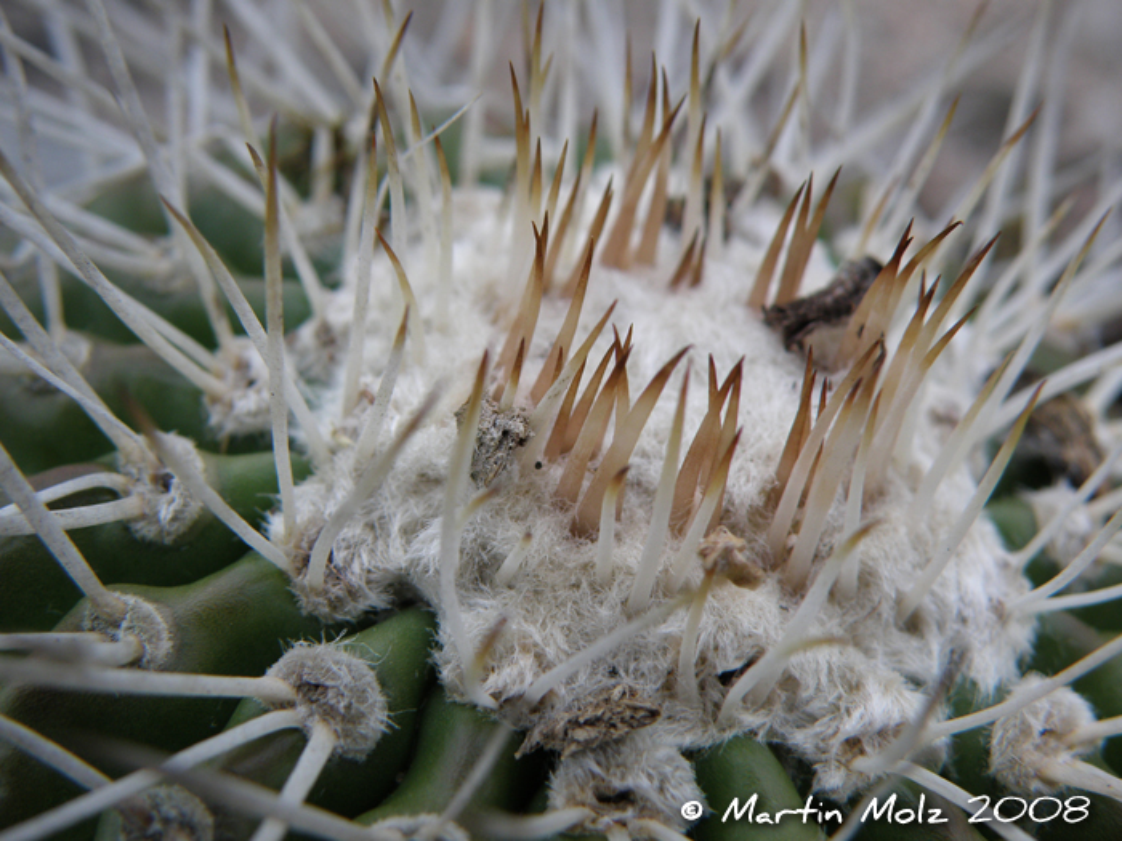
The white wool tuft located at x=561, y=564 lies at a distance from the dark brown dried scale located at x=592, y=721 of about 0.009 meters.
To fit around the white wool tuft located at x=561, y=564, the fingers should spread 0.045 meters.
